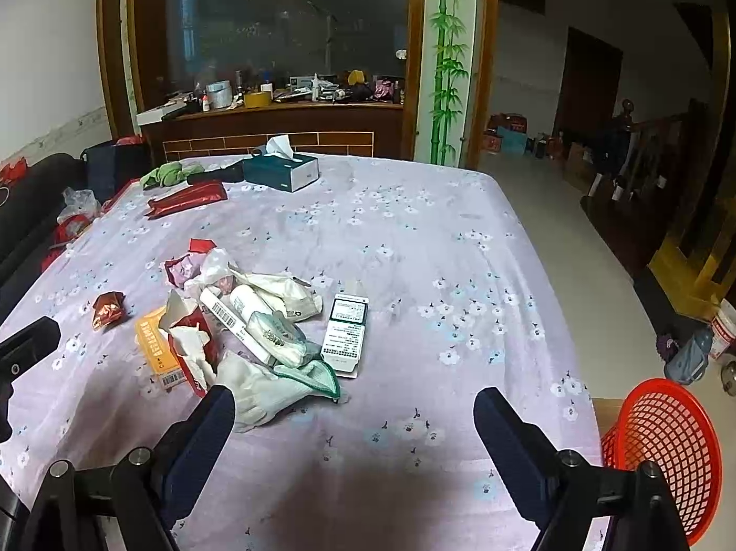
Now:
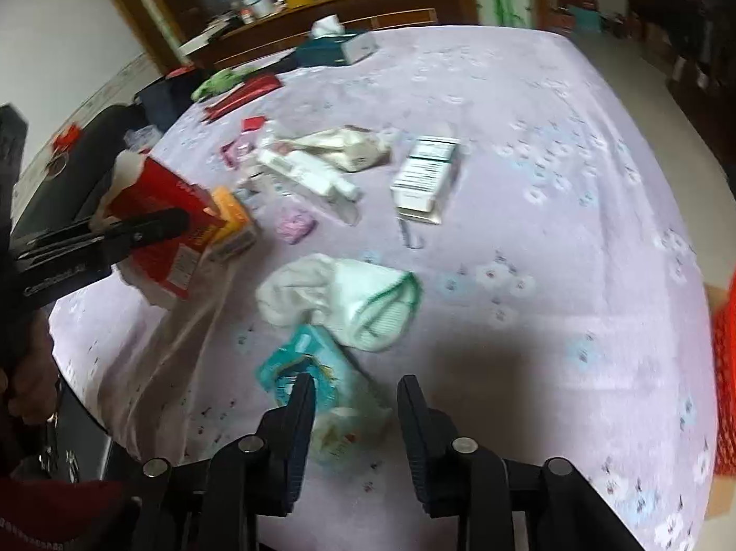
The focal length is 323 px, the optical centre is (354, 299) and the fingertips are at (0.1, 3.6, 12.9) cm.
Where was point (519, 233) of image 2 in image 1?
[434, 392]
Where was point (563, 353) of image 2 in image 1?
[470, 488]
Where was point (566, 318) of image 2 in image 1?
[473, 461]
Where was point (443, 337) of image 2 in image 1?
[369, 479]
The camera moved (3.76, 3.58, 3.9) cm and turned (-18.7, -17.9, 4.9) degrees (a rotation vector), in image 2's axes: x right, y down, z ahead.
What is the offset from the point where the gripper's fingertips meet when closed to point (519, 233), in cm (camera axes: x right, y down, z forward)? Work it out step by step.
Match in image 1: (434, 392)
Lens distortion: too large to triangulate
Depth by eye ≈ 22.1 cm
Right of the camera ≈ 12.6 cm
Down from the camera ≈ -5.1 cm
Offset = (right, down, depth) - fingertips = (12.6, -5.1, 22.1) - (0.1, 3.6, 12.9) = (12.5, -8.7, 9.2) cm
Is that point where the fingertips would close? no
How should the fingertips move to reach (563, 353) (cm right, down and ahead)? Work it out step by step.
Match in image 1: (470, 488)
Lens distortion: too large to triangulate
Depth by eye ≈ 16.9 cm
Right of the camera ≈ 13.1 cm
Down from the camera ≈ 3.4 cm
Offset = (right, down, depth) - fingertips = (13.1, 3.4, 16.9) - (0.1, 3.6, 12.9) = (13.0, -0.2, 4.0) cm
Is that point where the fingertips would close? no
